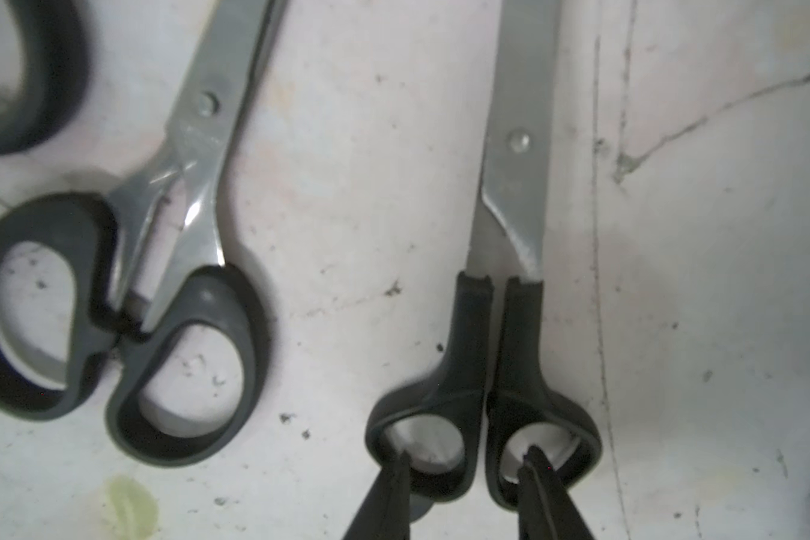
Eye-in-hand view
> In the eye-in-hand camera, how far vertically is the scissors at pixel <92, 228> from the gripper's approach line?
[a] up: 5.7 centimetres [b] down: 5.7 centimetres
a
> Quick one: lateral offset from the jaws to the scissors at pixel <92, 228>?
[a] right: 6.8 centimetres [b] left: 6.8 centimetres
b
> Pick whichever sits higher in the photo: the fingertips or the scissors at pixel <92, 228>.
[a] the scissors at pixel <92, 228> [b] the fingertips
a
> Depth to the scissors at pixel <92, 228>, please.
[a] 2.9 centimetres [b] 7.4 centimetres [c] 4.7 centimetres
b
